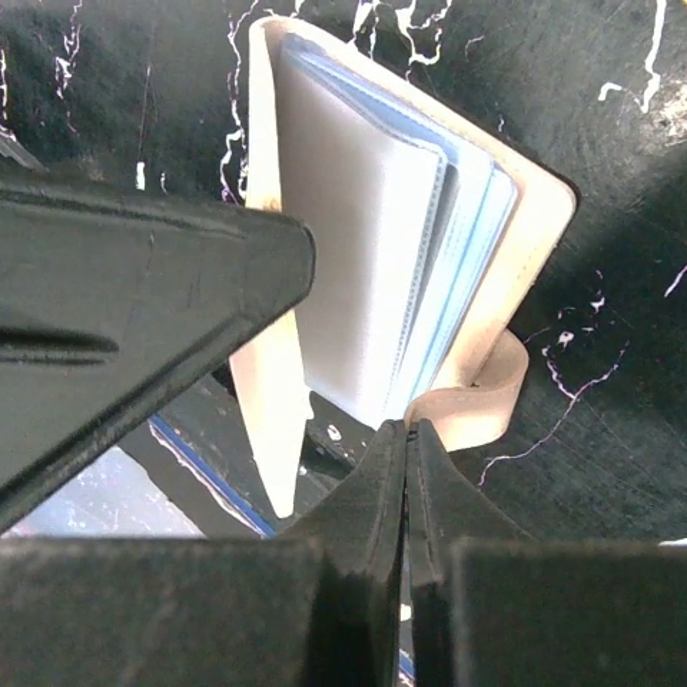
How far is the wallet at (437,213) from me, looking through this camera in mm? 150mm
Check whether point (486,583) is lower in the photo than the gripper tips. yes
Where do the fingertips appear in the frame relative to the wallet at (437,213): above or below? below
